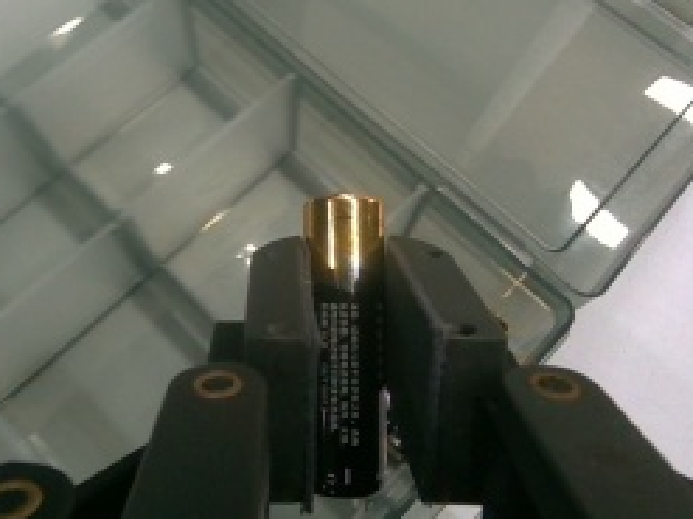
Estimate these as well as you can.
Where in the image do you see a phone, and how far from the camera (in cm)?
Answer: I can't tell, because I don't see any phone.
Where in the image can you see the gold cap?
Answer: [346, 242]
